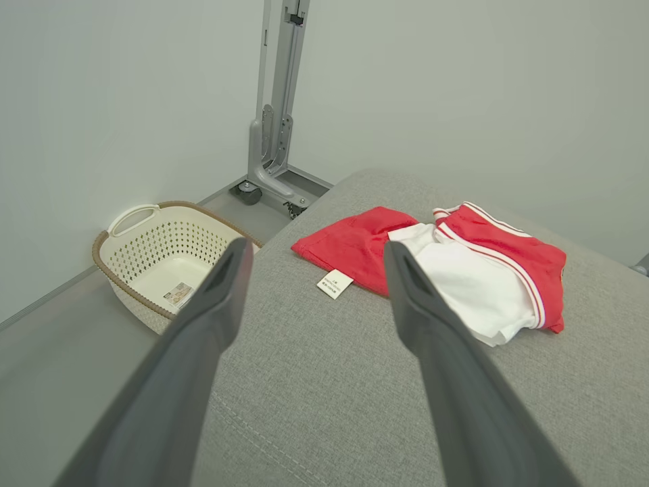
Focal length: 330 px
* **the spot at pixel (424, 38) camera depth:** 69.8 cm
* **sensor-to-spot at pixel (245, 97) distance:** 75.5 cm
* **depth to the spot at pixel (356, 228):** 40.8 cm
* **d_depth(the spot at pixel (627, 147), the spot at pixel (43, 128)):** 24.0 cm
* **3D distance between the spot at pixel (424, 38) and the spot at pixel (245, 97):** 41.8 cm
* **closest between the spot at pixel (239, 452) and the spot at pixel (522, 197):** The spot at pixel (239, 452)
